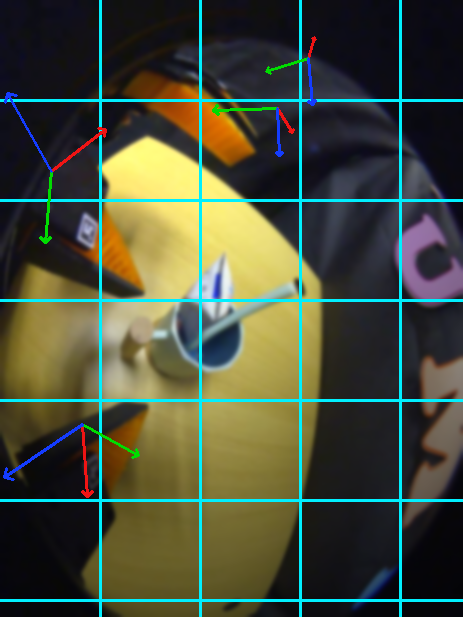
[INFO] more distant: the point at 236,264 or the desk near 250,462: point at 236,264
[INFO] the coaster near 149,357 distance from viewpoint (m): 0.21
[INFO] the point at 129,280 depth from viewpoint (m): 0.12
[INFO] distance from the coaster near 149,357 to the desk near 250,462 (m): 0.23
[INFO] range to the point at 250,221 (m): 0.46
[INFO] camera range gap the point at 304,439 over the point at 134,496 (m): 0.22
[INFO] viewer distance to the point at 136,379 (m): 0.20
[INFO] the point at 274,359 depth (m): 0.36
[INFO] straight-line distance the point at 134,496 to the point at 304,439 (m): 0.39
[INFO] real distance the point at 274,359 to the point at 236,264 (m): 0.19
